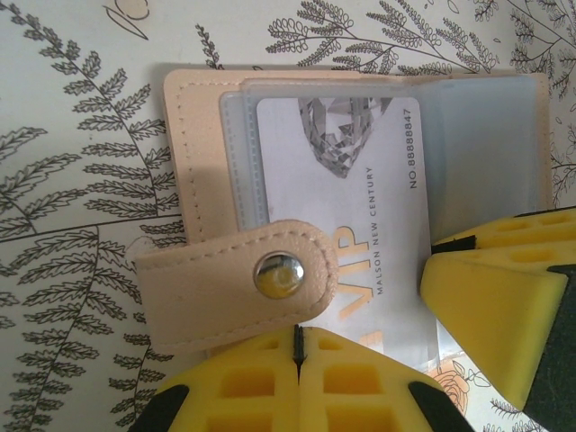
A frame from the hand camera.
Left or right: which lateral move takes the gripper toward the snap strap at (238,288)?
a. left
b. right
a. left
Which way must the card holder at (193,135) move, left or right in the image, to line up with the gripper?
a. right
b. left
a. right
Should the snap strap at (238,288) go down or up in the frame in order to reach the card holder at (193,135)?
a. up
b. down
a. up
